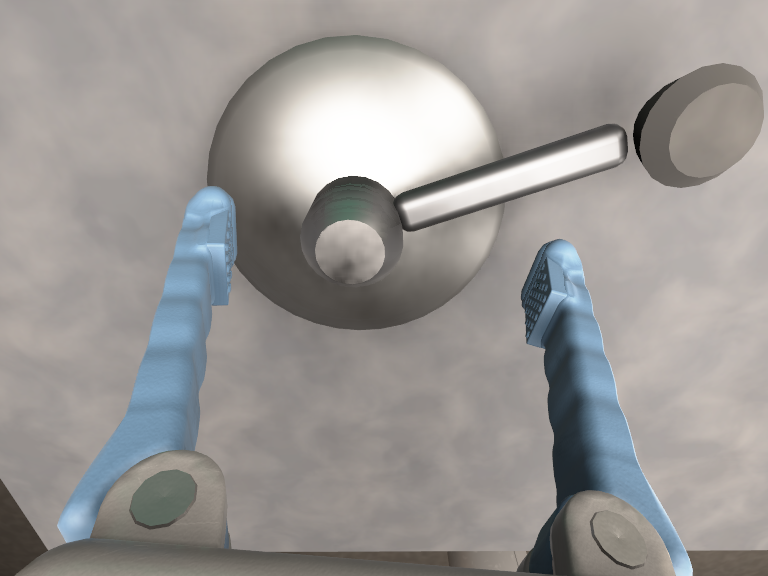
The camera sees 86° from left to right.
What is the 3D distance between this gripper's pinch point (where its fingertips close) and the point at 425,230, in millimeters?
37

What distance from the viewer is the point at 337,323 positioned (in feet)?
0.800

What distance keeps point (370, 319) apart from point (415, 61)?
135mm

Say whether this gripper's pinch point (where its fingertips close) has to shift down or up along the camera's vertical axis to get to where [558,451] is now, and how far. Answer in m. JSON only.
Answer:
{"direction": "down", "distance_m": 0.060}

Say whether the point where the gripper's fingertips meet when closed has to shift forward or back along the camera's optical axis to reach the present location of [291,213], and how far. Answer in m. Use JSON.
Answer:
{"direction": "forward", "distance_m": 0.024}

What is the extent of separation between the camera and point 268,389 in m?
0.292

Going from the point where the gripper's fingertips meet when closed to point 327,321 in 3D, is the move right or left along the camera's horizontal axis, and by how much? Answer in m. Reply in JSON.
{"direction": "left", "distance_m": 0.035}

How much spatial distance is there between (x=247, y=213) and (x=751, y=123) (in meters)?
0.210

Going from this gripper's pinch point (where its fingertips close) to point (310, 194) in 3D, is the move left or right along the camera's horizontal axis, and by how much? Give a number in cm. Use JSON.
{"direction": "left", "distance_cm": 3.6}

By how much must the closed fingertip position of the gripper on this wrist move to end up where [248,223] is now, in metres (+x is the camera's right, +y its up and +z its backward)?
(-0.071, 0.015, -0.034)

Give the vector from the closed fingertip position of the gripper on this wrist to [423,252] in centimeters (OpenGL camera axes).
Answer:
(1.9, 0.1, -3.7)

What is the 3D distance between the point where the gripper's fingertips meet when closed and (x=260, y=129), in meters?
0.081

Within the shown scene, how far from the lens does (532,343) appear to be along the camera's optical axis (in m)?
0.154

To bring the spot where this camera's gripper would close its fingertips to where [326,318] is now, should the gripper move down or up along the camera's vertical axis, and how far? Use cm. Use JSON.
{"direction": "down", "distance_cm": 3.6}

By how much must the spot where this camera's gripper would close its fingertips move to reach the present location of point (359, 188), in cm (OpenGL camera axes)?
(-1.2, 2.3, 0.7)

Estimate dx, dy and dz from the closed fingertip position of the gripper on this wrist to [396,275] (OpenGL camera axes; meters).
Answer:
(0.005, -0.011, -0.043)

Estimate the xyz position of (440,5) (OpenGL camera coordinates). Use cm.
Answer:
(2.5, 12.7, -18.5)

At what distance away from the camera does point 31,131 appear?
20.9 cm

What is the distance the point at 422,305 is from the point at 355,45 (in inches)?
5.28

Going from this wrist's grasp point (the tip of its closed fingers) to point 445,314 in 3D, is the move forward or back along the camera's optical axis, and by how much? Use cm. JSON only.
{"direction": "forward", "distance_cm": 8.7}
